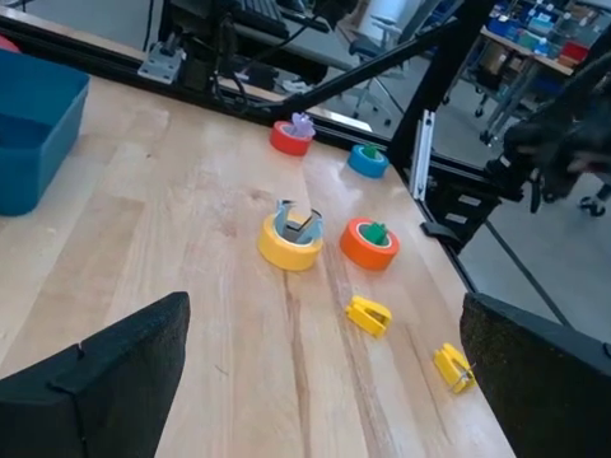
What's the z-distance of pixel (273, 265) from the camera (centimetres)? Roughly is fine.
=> 39 centimeters
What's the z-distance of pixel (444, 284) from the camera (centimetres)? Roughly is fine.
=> 48 centimeters
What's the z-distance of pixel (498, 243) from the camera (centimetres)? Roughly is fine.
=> 265 centimeters
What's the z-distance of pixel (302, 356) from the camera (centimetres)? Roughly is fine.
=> 32 centimeters
